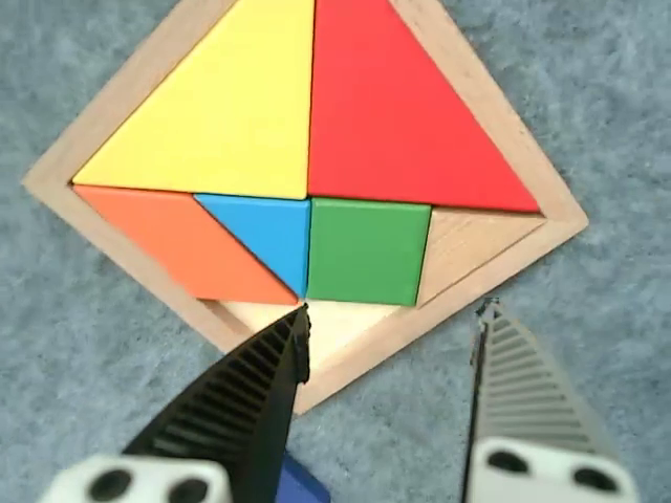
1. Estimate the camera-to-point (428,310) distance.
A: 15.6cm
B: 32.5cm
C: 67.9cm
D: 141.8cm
A
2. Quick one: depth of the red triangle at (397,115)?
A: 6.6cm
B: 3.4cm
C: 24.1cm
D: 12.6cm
D
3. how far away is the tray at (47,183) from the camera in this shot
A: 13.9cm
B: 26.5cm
A
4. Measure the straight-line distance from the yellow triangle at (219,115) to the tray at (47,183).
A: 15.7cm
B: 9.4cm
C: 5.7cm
C
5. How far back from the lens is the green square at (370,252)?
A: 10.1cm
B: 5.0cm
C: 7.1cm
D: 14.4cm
D
